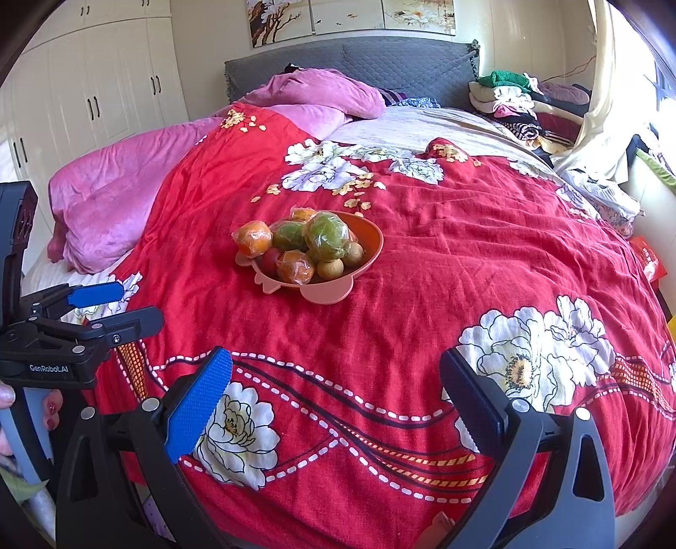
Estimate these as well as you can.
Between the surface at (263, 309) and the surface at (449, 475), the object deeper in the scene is the surface at (263, 309).
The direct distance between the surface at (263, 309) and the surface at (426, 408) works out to 16.8 cm.
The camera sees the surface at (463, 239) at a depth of 28.0 cm.
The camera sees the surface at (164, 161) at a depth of 40.6 cm.
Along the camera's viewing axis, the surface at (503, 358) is 15.7 cm out.
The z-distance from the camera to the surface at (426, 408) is 15.7 cm.
